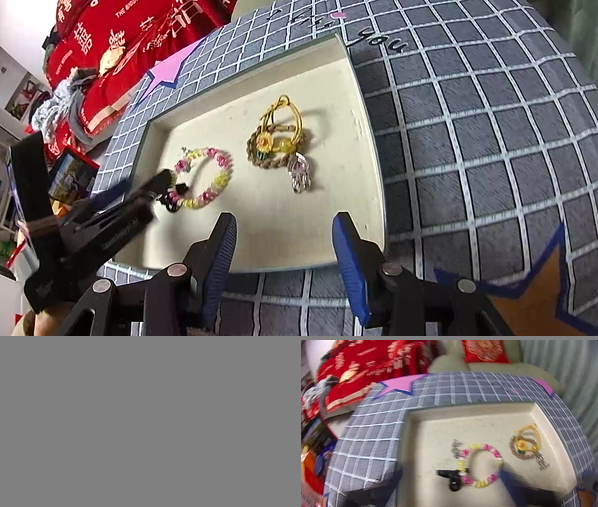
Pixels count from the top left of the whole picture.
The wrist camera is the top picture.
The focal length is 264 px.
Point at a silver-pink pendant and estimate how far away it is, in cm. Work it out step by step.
Pixel: (301, 172)
Edge pixels: (294, 153), (304, 191)
Span in the image = √((304 - 294)² + (191 - 153)²) = 39 px
Real span ≈ 3.4 cm
Distance = focal length · real span / span in the image = 264 · 3.4 / 39 = 23.0 cm
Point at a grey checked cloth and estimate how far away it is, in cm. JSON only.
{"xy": [483, 140], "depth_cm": 15.5}
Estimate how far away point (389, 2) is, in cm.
28.0
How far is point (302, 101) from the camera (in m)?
0.26
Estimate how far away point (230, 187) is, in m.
0.25
